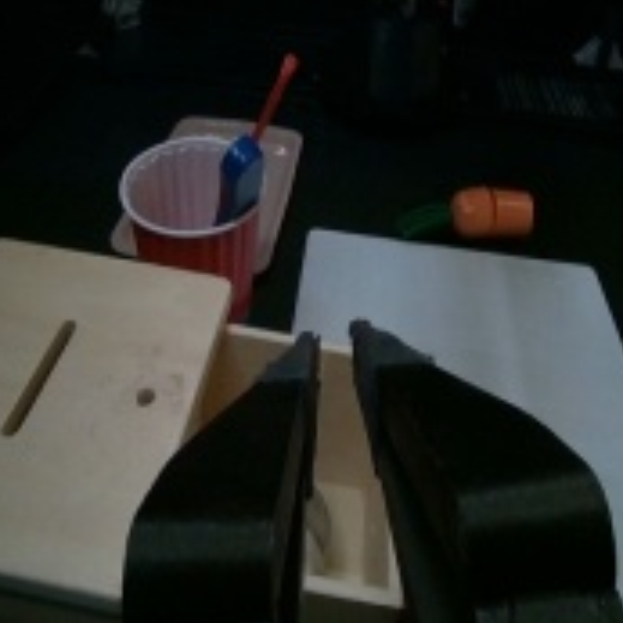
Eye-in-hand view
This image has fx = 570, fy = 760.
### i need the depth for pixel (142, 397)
26.1 cm

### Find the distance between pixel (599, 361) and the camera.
44.0 cm

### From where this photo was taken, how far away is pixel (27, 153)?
60.5 cm

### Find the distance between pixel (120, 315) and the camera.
28.7 cm

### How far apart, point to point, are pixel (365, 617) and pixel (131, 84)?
61.8 cm

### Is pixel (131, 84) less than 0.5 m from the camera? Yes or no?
no

